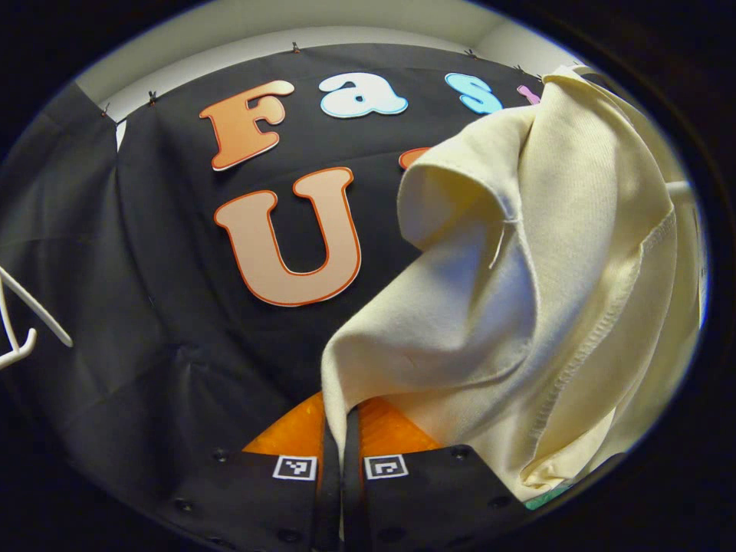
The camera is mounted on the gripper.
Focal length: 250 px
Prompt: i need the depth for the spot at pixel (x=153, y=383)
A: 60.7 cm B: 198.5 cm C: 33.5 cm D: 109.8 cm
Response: C

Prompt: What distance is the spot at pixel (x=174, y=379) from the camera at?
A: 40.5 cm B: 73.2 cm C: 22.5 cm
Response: A

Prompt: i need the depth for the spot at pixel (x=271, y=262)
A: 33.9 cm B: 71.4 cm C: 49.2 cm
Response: C

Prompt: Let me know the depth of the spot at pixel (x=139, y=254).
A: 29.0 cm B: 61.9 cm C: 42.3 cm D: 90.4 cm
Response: C

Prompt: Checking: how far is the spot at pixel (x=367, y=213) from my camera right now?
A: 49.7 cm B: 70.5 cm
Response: A

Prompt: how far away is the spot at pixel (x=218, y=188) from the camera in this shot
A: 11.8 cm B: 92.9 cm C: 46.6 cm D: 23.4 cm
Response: C

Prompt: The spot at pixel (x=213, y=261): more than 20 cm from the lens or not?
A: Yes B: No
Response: A

